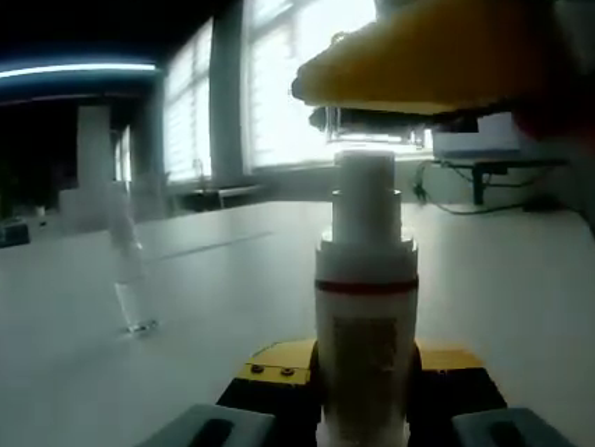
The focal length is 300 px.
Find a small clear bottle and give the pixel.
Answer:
[129,287]

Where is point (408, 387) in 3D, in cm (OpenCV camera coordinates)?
(3.2, 5.2, 7.8)

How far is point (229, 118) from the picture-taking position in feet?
8.21

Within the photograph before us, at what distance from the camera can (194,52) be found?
3.03m

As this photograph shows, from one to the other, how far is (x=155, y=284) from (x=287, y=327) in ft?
0.69

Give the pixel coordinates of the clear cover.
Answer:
(377, 126)

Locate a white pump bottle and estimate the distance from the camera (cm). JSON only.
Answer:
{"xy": [366, 351], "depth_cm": 7.5}

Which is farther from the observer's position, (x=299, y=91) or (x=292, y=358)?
(x=292, y=358)

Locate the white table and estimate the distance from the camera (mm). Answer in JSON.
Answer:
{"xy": [175, 294], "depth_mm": 304}

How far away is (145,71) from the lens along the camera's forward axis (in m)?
3.73

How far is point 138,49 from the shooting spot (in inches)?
124.57

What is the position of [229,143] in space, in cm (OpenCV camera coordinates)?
(-62.1, -70.1, 254.1)

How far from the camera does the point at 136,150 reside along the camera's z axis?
447.6 centimetres

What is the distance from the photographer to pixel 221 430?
0.06m

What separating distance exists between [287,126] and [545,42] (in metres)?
2.03

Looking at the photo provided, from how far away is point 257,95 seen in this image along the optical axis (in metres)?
2.17

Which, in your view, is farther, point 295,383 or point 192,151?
point 192,151

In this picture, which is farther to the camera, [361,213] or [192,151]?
[192,151]

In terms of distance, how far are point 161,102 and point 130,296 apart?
4582 millimetres

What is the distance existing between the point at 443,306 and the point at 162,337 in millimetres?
224

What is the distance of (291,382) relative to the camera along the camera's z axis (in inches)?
3.09
